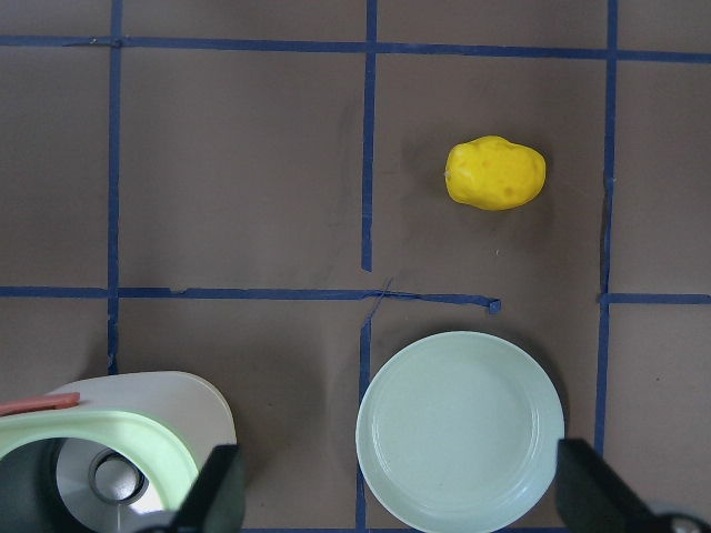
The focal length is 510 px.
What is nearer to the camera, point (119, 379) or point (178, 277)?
point (119, 379)

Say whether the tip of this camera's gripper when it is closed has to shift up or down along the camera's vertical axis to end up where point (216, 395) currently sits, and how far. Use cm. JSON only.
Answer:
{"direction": "down", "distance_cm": 6.0}

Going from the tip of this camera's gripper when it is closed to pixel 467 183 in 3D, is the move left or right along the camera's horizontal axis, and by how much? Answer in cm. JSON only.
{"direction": "right", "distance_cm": 8.1}

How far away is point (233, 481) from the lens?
0.136m

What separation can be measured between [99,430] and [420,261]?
1.001ft

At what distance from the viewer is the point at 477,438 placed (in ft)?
1.652

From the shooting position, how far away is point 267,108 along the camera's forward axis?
0.492 meters

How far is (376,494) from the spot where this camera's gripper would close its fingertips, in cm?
36.4

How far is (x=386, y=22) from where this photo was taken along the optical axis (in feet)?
1.614

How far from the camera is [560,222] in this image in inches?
19.89

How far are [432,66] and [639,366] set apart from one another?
36.2 cm

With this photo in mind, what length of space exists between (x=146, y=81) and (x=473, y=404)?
44.3 cm

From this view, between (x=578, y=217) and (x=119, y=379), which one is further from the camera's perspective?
(x=578, y=217)

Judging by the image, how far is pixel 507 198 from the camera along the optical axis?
17.84 inches

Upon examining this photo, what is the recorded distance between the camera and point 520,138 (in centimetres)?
50.0

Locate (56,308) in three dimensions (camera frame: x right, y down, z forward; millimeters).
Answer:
(-296, 44, 495)

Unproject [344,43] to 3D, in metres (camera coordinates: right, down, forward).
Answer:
(-0.017, -0.210, 0.492)

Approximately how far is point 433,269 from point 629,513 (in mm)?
397

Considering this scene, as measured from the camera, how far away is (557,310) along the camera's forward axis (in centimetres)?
50.9

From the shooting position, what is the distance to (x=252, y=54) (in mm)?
489

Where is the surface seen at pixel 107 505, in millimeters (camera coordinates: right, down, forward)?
(-235, 224, 470)

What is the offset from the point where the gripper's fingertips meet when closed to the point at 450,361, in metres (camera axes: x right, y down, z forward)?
(0.074, 0.035, 0.336)

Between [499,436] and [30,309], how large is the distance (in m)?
0.473

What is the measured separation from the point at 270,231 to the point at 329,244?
58mm
